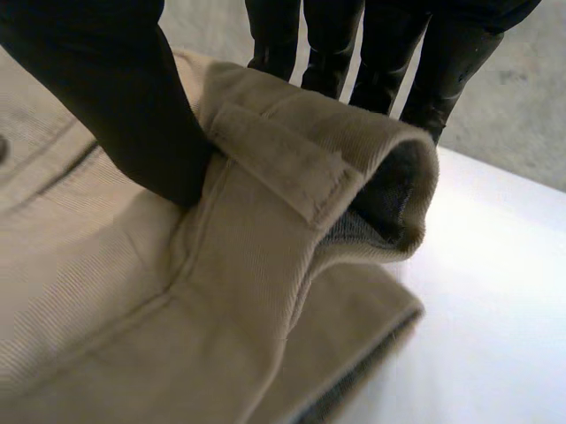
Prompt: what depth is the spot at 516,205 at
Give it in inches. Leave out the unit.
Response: 15.5

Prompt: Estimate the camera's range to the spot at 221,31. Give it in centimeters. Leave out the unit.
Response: 52.6

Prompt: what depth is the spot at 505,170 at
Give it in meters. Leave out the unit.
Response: 0.467

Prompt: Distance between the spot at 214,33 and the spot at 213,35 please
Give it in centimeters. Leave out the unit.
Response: 0.4

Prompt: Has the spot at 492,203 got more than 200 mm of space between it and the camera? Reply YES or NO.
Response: YES

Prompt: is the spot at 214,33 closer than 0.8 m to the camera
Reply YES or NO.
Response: YES

